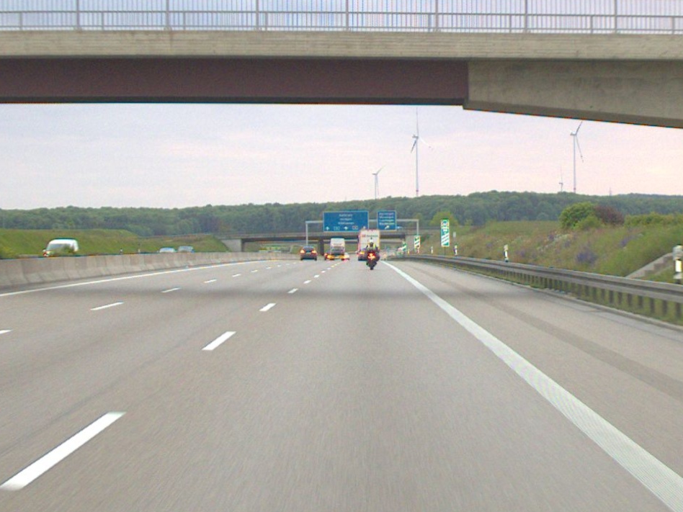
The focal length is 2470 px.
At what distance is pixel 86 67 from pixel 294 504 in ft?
180

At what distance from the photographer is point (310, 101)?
71691 millimetres

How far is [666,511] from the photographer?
13676 millimetres

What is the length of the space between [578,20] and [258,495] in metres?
53.0

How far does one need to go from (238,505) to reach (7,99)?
5865 cm

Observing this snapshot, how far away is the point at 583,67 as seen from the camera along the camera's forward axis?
222 ft

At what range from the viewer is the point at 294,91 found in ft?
222

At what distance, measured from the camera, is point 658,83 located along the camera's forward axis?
67525mm

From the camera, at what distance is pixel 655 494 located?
48.2 ft

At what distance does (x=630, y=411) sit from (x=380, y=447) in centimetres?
441

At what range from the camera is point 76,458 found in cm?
1648

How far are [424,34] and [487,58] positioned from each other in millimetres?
2278

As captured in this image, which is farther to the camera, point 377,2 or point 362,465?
point 377,2

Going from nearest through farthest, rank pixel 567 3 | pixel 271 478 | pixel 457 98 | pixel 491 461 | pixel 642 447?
pixel 271 478, pixel 491 461, pixel 642 447, pixel 567 3, pixel 457 98

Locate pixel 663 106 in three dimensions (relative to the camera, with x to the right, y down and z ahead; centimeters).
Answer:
(884, -407, 6751)

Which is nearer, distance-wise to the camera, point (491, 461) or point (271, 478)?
point (271, 478)

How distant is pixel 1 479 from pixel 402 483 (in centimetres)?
246

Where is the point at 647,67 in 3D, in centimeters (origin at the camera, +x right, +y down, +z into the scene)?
(838, -514, 6754)

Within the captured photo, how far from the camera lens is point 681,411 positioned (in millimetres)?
21540

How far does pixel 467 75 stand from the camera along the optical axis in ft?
222

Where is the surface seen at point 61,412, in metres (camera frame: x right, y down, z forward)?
(-2.33, 1.30, 20.58)

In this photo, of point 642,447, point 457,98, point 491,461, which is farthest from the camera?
point 457,98
